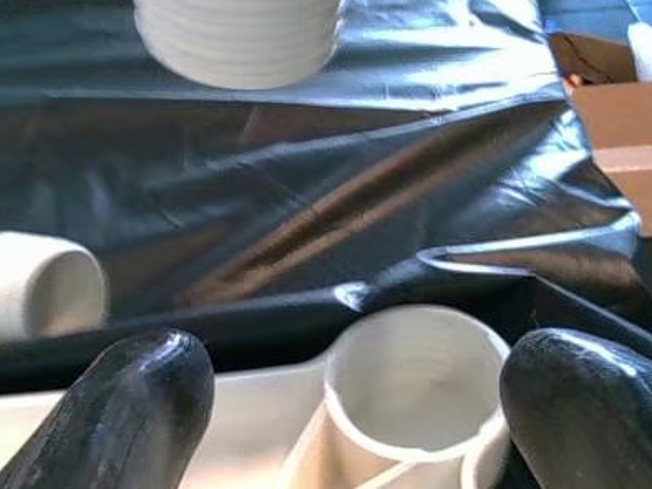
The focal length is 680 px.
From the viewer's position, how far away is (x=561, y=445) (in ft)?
0.283

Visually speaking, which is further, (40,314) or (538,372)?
(40,314)

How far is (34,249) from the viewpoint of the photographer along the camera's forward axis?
217 mm

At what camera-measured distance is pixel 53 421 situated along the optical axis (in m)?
0.071

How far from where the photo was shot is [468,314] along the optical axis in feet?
0.639

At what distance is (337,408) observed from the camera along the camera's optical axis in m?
0.166

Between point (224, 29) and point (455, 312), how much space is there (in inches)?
3.67

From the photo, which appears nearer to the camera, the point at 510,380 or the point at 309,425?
the point at 510,380

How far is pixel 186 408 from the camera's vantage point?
9.1 cm

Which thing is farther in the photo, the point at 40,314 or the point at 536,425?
the point at 40,314

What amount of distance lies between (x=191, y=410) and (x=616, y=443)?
0.181 ft

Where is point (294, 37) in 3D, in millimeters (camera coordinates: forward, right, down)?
(157, -8, -48)

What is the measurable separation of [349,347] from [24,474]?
122 millimetres

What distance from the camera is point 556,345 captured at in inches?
3.63

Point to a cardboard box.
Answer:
(637, 118)

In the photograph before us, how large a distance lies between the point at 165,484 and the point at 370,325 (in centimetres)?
10.7

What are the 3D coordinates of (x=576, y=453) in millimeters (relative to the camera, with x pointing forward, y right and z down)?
(83, 31, 26)

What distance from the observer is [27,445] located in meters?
0.069
